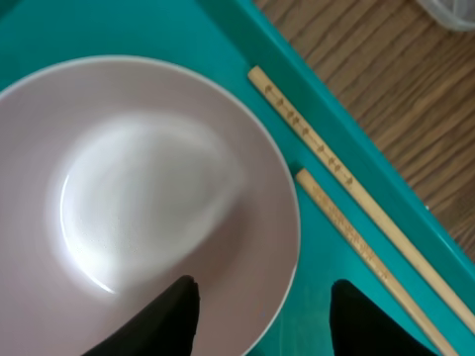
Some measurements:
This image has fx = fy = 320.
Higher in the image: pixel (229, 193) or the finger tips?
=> pixel (229, 193)
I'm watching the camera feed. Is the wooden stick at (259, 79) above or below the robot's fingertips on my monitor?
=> above
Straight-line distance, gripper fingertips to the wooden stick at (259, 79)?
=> 9.8 centimeters
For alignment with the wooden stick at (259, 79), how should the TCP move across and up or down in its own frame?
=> 0.2 centimeters left, 4.8 centimeters up
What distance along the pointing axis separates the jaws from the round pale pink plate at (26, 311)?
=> 1.4 centimeters
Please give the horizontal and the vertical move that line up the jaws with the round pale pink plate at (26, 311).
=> 8.9 centimeters left, 2.5 centimeters down
